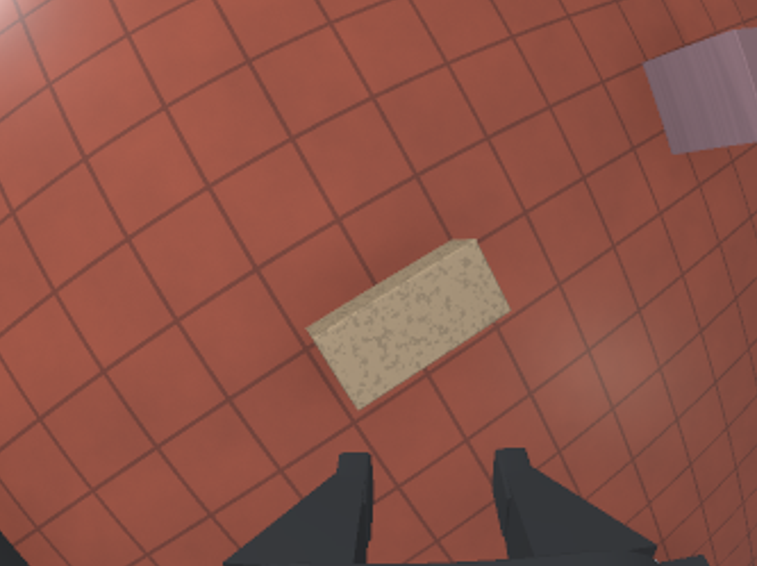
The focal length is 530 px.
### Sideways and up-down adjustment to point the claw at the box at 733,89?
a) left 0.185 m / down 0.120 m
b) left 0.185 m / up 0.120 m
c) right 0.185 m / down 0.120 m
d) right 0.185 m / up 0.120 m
d) right 0.185 m / up 0.120 m

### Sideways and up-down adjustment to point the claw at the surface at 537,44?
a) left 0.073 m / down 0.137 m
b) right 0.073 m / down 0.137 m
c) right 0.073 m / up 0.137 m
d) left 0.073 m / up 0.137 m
c) right 0.073 m / up 0.137 m

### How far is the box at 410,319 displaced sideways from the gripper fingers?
Left 0.005 m.

